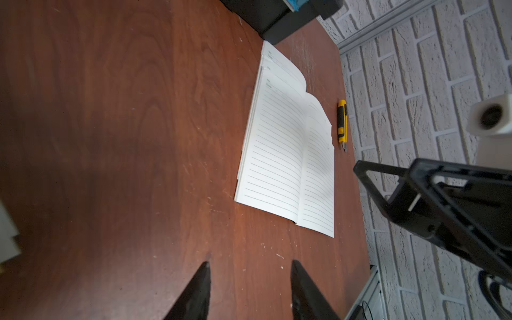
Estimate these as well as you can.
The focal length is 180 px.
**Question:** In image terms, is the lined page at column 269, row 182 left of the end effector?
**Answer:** No.

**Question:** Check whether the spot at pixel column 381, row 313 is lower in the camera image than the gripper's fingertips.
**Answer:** Yes.

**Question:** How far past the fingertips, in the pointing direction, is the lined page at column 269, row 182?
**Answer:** 16.0 cm.

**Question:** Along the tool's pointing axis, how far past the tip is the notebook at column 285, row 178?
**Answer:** 18.7 cm.

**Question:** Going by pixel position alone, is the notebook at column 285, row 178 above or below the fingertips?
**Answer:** Above.

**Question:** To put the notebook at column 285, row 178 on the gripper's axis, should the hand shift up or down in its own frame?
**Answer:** Down.

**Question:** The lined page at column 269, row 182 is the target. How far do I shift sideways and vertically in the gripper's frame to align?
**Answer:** Right by 2.5 cm; down by 5.2 cm.

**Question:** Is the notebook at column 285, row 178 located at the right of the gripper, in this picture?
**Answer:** Yes.

